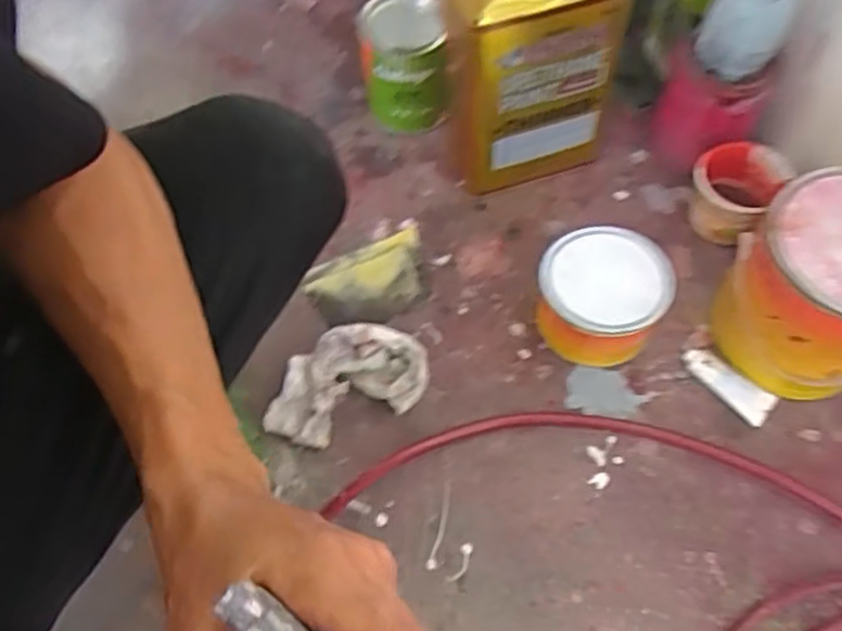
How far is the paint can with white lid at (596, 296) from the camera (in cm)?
73.8
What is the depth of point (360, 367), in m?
0.70
